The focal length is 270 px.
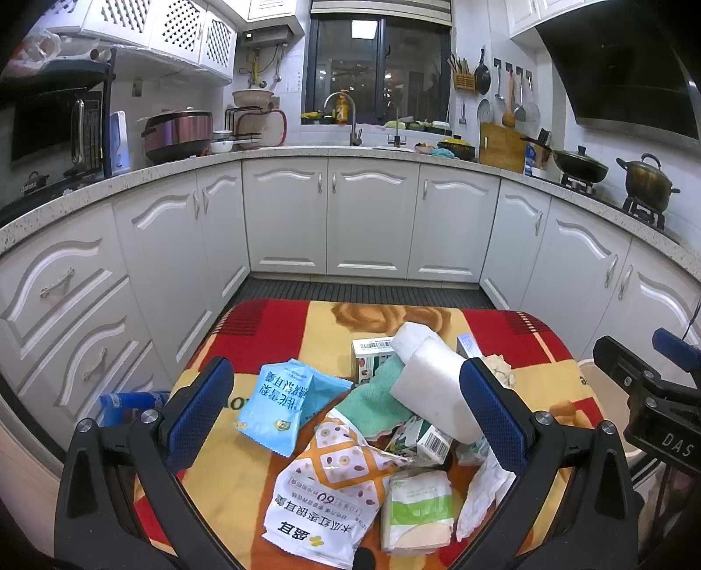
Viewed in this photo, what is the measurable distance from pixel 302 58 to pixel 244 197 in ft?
3.676

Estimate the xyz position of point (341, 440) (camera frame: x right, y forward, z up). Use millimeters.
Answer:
(-5, 193, -124)

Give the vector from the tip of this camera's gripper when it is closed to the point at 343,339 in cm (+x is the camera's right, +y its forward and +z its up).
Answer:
(-0.5, 24.5, -3.9)

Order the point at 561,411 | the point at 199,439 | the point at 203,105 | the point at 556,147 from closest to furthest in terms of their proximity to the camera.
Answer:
the point at 199,439, the point at 561,411, the point at 556,147, the point at 203,105

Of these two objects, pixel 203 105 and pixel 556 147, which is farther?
pixel 203 105

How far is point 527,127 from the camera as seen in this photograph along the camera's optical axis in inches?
48.45

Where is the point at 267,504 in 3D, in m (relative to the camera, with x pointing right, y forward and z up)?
(-0.069, 0.171, -0.189)

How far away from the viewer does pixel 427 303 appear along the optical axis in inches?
55.85

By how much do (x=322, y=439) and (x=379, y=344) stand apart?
127 millimetres

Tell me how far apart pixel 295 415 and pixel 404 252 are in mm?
1321

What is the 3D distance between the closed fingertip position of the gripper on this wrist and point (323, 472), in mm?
118

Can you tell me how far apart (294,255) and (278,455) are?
1.340 m

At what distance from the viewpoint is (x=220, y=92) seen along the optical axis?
1.275 meters

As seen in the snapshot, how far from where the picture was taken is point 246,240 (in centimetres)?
144.3

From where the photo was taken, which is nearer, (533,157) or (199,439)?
(199,439)

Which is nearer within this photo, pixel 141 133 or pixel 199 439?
pixel 199 439

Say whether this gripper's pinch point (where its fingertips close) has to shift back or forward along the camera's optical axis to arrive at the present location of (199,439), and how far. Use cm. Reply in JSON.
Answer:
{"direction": "back", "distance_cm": 6.1}

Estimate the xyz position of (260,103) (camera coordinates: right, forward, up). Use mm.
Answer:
(-563, 1408, 1205)

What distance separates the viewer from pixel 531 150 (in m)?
1.193

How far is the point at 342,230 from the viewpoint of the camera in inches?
55.46

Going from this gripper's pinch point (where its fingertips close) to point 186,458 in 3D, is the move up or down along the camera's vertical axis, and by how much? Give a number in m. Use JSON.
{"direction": "down", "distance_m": 0.018}

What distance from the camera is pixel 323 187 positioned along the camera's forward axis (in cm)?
129.3

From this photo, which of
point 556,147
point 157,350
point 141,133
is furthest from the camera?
point 556,147

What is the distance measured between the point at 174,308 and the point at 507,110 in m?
2.049

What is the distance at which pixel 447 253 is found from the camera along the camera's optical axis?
56.97 inches

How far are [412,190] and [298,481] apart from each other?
133.7 centimetres

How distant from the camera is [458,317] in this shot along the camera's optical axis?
427 millimetres
